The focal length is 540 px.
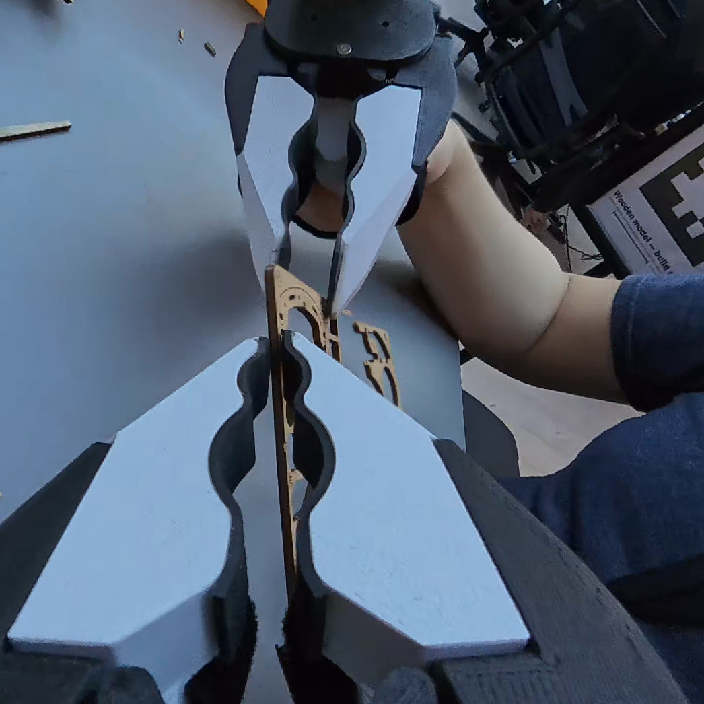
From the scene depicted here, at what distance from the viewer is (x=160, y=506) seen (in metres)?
0.078

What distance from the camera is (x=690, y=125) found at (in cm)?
90.5

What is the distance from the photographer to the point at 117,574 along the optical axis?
6.7cm

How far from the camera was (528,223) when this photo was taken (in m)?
3.053

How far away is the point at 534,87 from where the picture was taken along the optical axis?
92.04 inches

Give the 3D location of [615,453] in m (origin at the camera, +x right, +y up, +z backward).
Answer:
(0.168, -0.071, -0.382)

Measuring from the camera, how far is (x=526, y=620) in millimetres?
68

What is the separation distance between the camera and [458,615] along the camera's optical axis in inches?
2.65

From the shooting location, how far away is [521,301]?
449 mm

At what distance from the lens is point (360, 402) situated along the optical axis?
107mm
